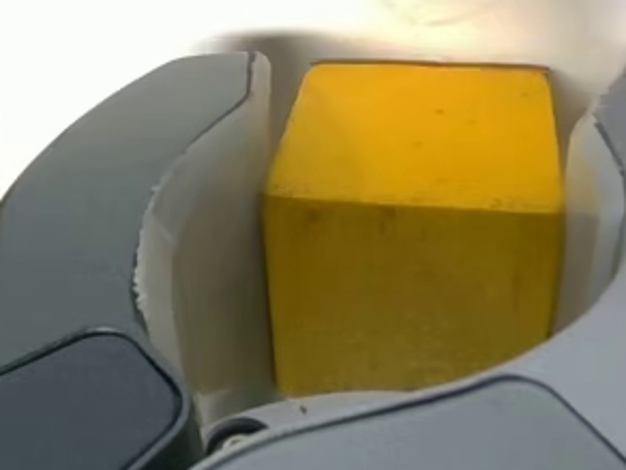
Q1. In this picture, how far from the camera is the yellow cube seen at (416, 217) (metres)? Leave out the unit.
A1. 0.11

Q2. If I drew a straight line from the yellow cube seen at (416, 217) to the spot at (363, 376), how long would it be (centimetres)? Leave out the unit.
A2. 3

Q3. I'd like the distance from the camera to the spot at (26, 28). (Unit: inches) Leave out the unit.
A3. 6

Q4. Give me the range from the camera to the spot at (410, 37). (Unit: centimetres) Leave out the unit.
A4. 14

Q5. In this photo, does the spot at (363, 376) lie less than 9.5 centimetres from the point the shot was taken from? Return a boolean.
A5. false

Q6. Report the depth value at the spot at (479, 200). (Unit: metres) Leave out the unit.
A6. 0.11

